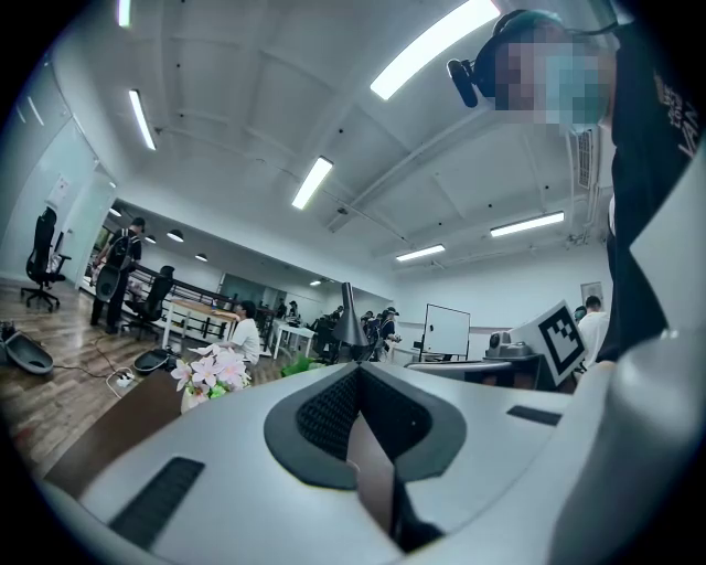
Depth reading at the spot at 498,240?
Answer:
9.6 feet
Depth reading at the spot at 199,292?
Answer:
15.9 feet
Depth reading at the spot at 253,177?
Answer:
10.0 feet
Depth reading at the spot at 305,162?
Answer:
8.7 feet
